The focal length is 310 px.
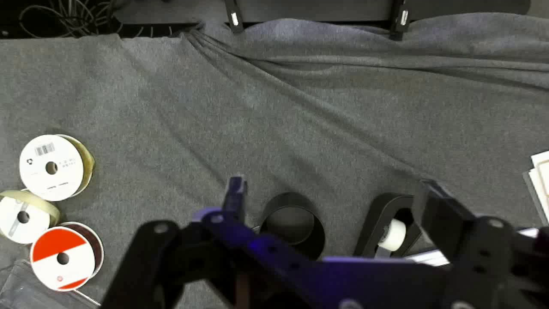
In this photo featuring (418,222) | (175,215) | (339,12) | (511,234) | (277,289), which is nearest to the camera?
(277,289)

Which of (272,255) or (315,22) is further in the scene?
(315,22)

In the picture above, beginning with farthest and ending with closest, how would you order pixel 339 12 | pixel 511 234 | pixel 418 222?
pixel 339 12 → pixel 418 222 → pixel 511 234

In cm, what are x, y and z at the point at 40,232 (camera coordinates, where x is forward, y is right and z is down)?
(48.5, -35.9, 11.7)

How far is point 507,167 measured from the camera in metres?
0.47

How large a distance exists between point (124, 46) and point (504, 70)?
55.6 centimetres

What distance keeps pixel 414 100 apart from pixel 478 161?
13.2cm

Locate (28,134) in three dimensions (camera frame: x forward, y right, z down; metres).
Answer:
(0.490, -0.381, -0.034)

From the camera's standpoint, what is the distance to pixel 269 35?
0.46 m

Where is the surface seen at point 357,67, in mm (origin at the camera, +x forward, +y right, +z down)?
(459, 121, -130)

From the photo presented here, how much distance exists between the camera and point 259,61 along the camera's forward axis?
465mm

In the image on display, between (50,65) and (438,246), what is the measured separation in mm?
562

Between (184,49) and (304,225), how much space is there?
0.31 meters

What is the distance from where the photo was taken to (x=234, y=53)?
18.29 inches

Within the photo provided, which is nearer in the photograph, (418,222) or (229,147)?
(418,222)

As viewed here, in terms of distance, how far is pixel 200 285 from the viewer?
503 mm

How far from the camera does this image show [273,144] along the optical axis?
0.48m

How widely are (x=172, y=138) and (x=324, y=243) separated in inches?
10.72

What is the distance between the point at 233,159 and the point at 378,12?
0.30m

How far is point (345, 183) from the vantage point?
0.48 metres

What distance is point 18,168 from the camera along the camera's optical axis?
0.50 meters

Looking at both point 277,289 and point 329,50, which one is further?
point 329,50

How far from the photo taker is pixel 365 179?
0.48 meters
